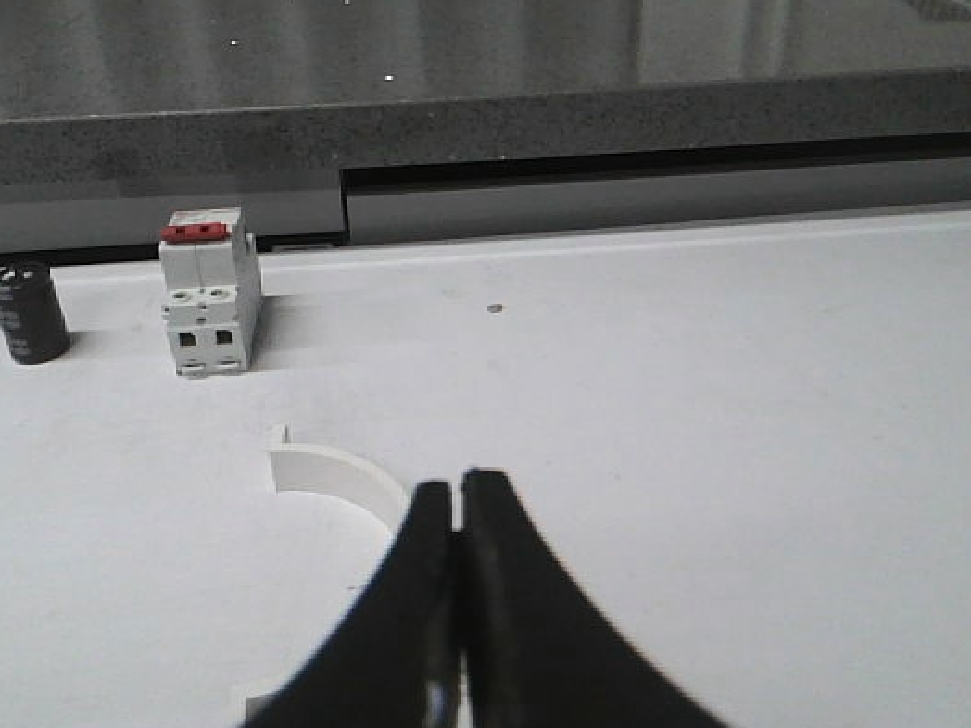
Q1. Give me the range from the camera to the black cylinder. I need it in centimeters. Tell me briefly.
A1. Somewhere near 46 cm.

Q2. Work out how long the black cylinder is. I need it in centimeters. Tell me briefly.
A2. 5 cm end to end.

